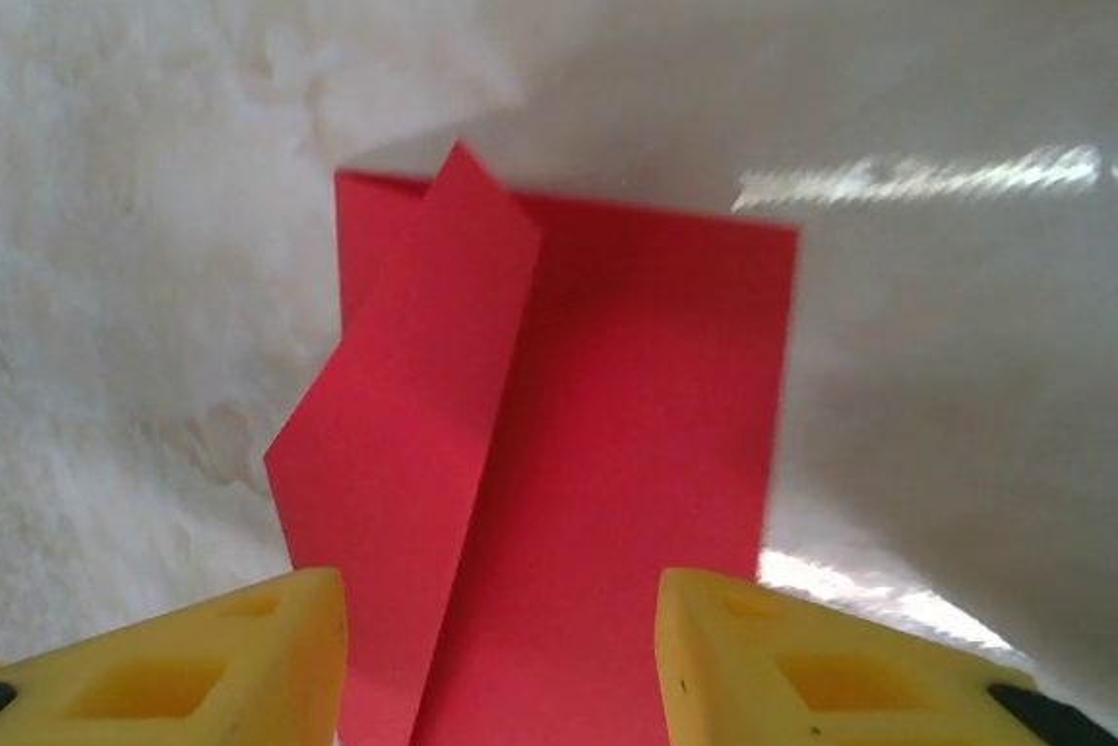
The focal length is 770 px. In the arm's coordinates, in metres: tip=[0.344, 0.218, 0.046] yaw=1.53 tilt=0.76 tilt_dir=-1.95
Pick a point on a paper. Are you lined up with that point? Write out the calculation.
Paper: at (595, 485)
Spot straight below the gripper: (659, 500)
Gap right in the image ≈ -0.012 m
Gap up in the image ≈ 0.000 m
Image right, in the arm's axes = (cos(yaw), sin(yaw)) = (cos(1.53), sin(1.53)) = (0.041, 0.999)
Image up, in the arm's axes = (-sin(yaw), cos(yaw)) = (-0.999, 0.041)
Move = gap right × image right + gap up × image up = -0.012 × (0.041, 0.999) + 0.000 × (-0.999, 0.041) = (0.000, -0.012) m
Goal = tip + move = (0.344, 0.218) + (0.000, -0.012) = (0.344, 0.206) m
Distance to move = √(0.000² + (-0.012)²) = 0.012 m
Lined up (within 0.02 m)? 0.012 < 0.02, so yes
